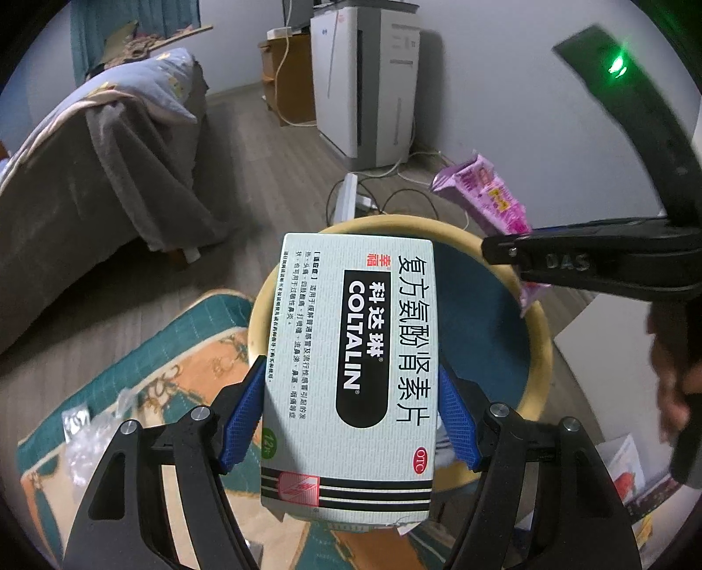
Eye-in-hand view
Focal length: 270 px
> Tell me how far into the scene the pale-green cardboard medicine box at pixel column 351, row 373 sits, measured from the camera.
10.0 centimetres
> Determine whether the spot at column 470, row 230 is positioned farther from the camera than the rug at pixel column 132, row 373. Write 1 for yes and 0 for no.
1
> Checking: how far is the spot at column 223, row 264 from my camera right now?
60.2 centimetres
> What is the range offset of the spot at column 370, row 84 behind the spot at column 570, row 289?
11.5 centimetres
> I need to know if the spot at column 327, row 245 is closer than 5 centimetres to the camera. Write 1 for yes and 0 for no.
0
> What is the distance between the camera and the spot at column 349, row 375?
10.0 centimetres
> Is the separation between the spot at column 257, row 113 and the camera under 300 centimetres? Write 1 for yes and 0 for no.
1
